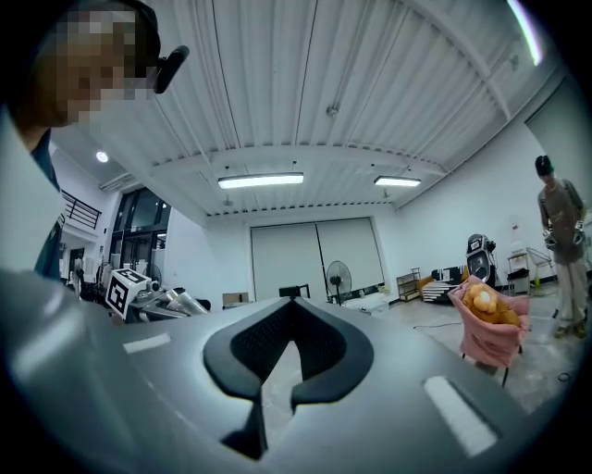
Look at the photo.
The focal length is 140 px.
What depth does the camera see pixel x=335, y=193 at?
124.1 inches, roughly.

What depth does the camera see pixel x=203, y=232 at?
133.6 inches, roughly.

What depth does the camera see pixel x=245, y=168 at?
80.8 inches, roughly.

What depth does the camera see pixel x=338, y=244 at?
150.6 inches, roughly.

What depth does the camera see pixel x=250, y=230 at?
145.5 inches, roughly.

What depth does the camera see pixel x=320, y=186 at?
112.2 inches, roughly.

